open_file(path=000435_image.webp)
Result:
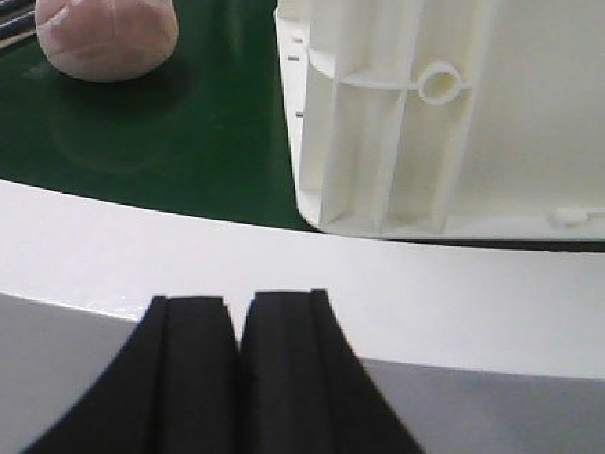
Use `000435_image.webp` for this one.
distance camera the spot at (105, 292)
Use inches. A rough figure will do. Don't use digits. ten inches
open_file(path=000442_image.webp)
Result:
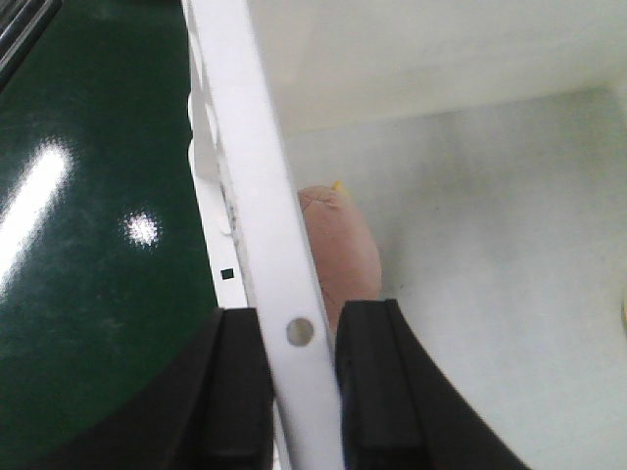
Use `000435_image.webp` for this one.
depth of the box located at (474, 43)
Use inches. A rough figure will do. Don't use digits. nine inches
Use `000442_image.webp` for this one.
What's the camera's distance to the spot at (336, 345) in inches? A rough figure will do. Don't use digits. four inches
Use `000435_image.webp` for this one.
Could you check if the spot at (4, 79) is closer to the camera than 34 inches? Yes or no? yes
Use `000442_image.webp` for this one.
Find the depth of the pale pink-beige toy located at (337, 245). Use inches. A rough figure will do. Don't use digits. eleven inches
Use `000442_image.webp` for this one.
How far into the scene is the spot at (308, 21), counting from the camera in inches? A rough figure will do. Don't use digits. nine inches
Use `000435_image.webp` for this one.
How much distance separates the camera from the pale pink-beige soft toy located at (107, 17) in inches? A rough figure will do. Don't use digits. fifteen inches
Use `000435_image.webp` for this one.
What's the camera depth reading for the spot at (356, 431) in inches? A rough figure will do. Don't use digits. three inches
